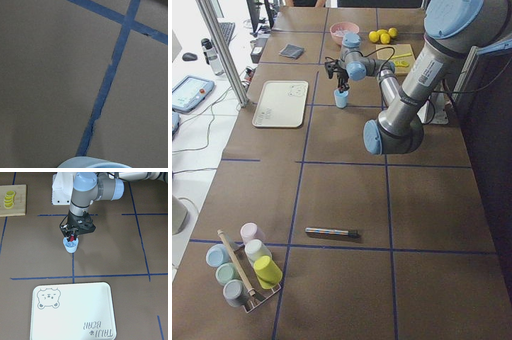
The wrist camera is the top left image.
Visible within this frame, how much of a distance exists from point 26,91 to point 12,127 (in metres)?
0.033

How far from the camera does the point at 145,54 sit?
27.5cm

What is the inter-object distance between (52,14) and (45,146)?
0.120 meters

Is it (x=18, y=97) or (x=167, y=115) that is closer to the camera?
(x=18, y=97)

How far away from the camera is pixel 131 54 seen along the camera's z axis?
0.893 feet

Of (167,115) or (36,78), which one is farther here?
(167,115)

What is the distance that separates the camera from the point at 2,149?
0.241 m

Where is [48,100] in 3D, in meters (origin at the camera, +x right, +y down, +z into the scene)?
(-0.032, 0.015, 0.252)

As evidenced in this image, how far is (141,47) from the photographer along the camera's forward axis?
27.5 centimetres

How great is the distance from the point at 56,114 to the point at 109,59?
0.073m

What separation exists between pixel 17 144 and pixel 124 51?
0.433ft

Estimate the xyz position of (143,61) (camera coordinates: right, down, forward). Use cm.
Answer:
(5.9, -2.3, 27.4)

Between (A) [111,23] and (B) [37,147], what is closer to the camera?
(B) [37,147]

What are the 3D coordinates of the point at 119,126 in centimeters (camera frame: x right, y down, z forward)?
(3.4, 4.1, 26.4)

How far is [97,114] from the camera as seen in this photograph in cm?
26.0

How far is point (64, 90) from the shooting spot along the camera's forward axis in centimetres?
25.6

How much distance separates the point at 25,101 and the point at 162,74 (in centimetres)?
13.6

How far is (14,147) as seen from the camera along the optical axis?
0.797 feet

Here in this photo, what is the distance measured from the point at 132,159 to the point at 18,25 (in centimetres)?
16.3

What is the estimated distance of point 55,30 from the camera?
0.848ft

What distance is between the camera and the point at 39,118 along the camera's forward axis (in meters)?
0.249
